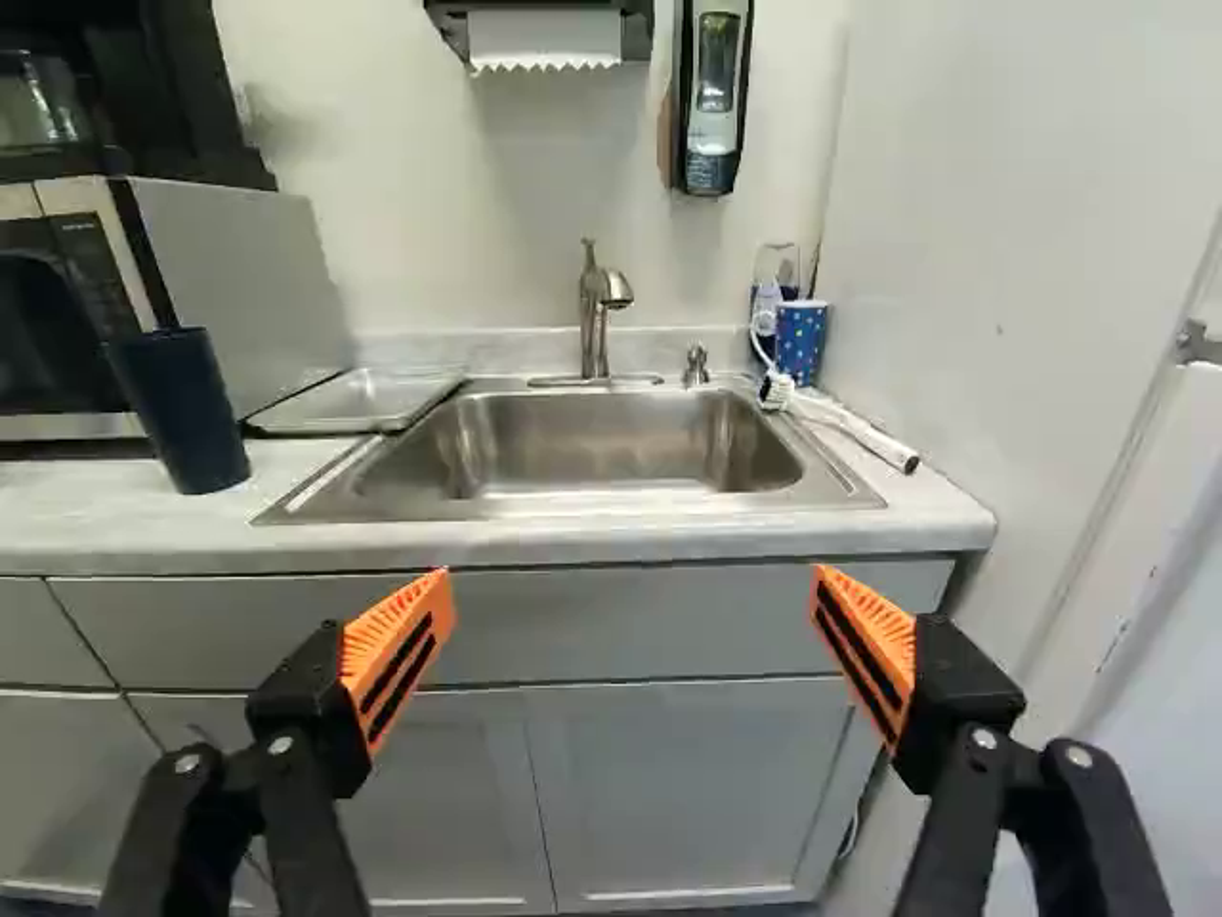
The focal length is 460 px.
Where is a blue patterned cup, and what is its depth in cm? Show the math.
Pixel: (804, 316)
Edges: (775, 340), (823, 343)
Size in the image = sqrt((823 - 775)^2 + (343 - 340)^2) = 48 px
True size ≈ 8.0 cm
Distance = focal length * true size / size in the image = 460 * 8.0 / 48 = 76.7 cm
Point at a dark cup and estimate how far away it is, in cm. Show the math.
Pixel: (167, 371)
Edges: (153, 332), (207, 492)
Size in the image = sqrt((207 - 153)^2 + (492 - 332)^2) = 169 px
True size ≈ 17.1 cm
Distance = focal length * true size / size in the image = 460 * 17.1 / 169 = 46.5 cm
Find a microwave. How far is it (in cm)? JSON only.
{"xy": [107, 258], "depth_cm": 47.9}
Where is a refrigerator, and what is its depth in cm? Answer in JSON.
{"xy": [1020, 256], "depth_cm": 39.7}
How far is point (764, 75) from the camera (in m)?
0.751
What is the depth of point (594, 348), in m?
0.832
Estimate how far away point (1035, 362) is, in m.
0.385
